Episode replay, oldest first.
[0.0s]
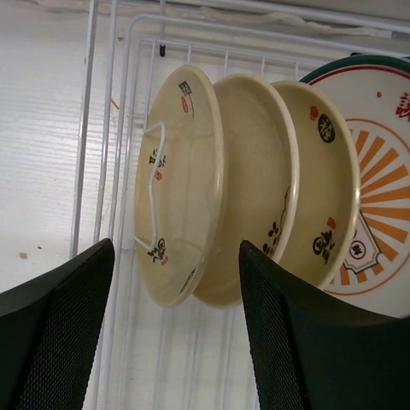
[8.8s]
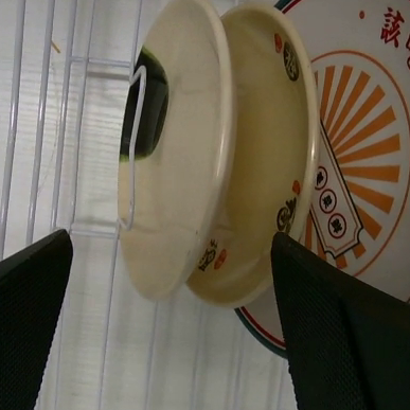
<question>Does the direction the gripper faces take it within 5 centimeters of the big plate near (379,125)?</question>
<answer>No.</answer>
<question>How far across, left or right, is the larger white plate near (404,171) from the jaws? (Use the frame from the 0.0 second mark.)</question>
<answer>Right by 12.1 centimeters.</answer>
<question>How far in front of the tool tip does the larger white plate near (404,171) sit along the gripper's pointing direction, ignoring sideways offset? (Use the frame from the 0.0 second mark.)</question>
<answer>4.8 centimeters.</answer>
